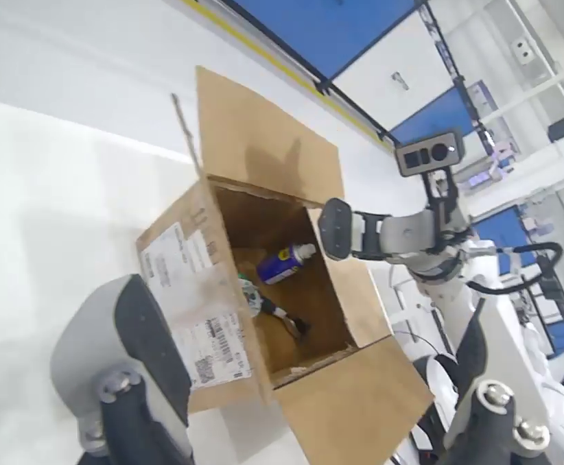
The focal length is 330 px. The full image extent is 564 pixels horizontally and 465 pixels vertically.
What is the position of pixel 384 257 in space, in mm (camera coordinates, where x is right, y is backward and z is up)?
(103, -322, -24)

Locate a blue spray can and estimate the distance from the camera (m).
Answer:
(286, 263), 0.542 m

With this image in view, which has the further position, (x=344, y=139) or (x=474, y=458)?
(x=344, y=139)

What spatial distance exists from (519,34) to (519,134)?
1445 mm

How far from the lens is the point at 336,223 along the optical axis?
0.313 metres

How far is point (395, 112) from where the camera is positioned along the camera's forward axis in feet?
12.350

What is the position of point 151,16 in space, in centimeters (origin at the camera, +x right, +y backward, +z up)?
(-65.1, -182.2, 107.7)

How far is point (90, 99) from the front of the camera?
4.323 ft

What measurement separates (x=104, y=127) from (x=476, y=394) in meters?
1.478

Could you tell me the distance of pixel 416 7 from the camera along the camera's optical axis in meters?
2.621

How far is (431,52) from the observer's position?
120.13 inches

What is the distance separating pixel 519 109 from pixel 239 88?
638.8cm

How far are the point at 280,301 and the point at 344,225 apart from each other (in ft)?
1.038

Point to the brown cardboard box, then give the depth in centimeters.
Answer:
(193,252), 38.6 centimeters

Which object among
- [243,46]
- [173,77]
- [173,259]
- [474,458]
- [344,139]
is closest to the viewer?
[474,458]

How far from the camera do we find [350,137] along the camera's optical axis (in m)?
3.414

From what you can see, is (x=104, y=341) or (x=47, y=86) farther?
(x=47, y=86)

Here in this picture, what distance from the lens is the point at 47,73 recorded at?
4.064 feet

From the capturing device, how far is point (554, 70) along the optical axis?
186.26 inches
